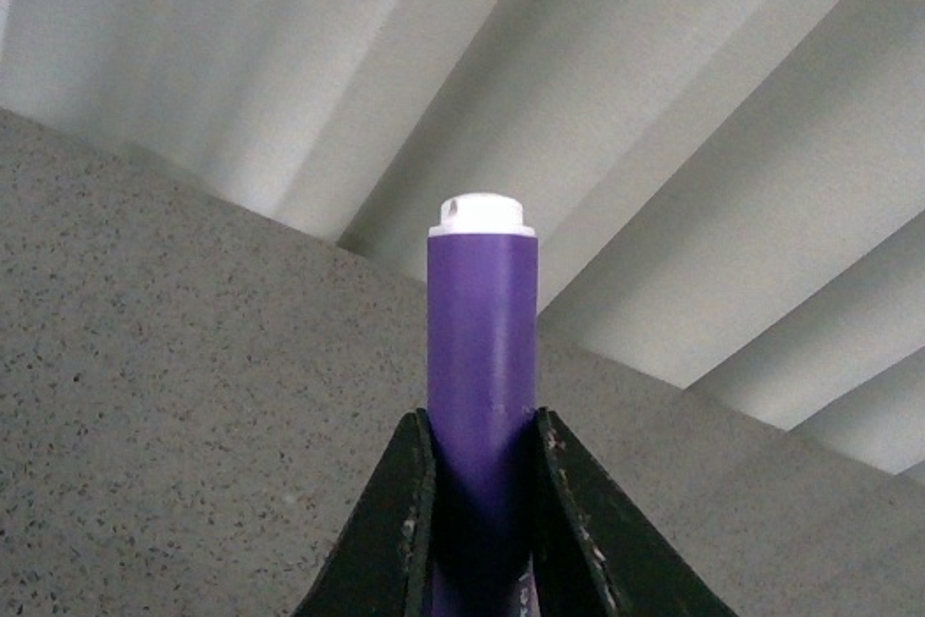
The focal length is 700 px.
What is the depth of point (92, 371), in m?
0.279
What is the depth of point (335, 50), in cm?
34.8
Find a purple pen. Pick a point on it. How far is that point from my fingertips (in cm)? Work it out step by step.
Where the fingertips would meet: pixel (471, 440), depth ≈ 10.2 cm
Purple pen: pixel (482, 246), depth ≈ 9.1 cm
Forward = object depth − fingertip depth = 9.1 − 10.2 = -1.1 cm
Right of the fingertips ≈ 0.1 cm
Down from the fingertips ≈ -2.7 cm
Straight-line distance = √(forward² + right² + down²) = √((-1.1)² + 0.1² + (-2.7)²) = 2.9 cm
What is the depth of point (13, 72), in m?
0.343
